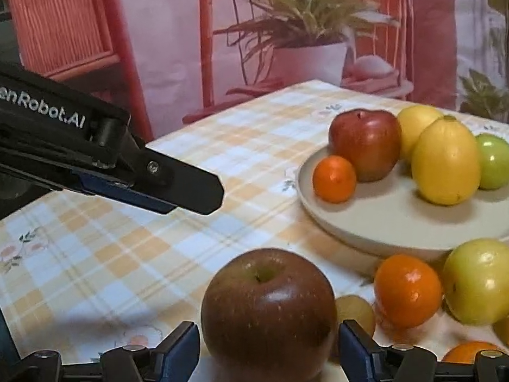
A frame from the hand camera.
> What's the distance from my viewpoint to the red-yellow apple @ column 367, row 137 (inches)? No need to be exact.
12 inches.
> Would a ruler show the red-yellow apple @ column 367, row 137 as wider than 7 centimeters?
No.
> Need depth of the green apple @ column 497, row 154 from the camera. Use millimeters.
283 millimeters.
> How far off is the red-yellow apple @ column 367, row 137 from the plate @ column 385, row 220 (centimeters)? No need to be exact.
7 centimeters.
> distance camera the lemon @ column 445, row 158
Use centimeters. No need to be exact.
26 centimeters.
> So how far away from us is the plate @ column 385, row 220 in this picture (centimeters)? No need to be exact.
29 centimeters.
